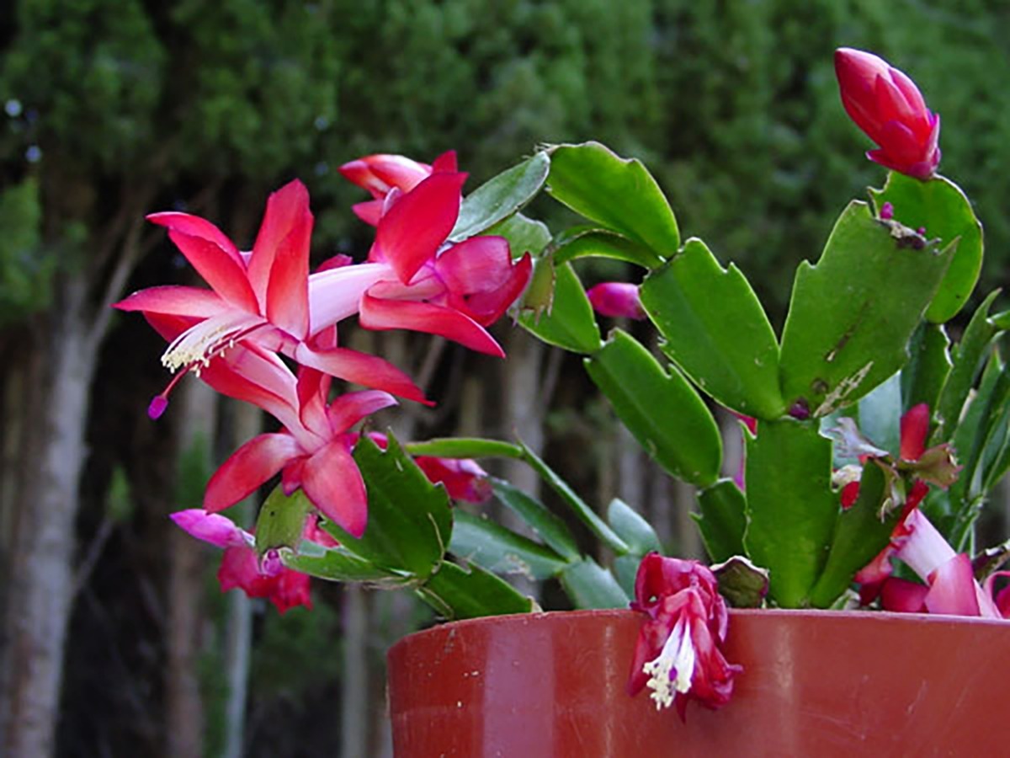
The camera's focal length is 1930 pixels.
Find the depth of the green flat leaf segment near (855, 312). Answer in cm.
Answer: about 42.0 cm
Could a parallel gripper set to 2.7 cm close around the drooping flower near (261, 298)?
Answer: no
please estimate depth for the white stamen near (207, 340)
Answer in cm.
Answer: about 38.0 cm
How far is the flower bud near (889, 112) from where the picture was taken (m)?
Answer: about 0.429 m
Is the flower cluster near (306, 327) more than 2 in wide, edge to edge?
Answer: yes
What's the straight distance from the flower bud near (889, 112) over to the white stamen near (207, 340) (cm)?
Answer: about 16.1 cm
